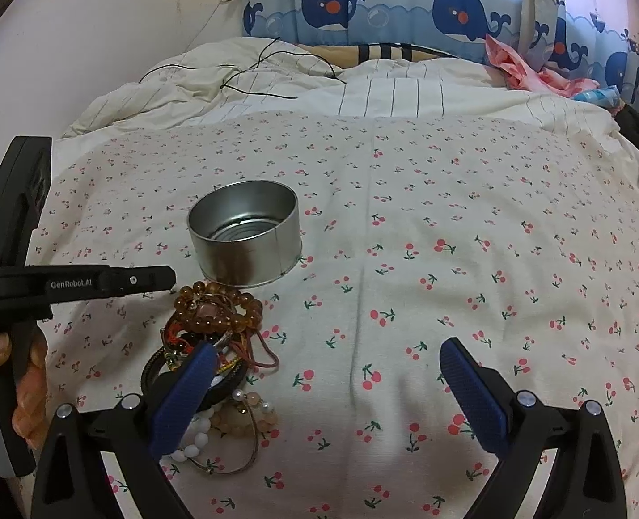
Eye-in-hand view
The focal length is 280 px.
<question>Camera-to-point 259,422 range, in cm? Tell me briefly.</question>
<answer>About 14.1 cm from the camera.</answer>
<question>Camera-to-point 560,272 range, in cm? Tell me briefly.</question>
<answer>The camera is 16.9 cm from point 560,272.</answer>
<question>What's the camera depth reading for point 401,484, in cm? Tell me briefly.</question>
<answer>It's roughly 9.9 cm from the lens.</answer>
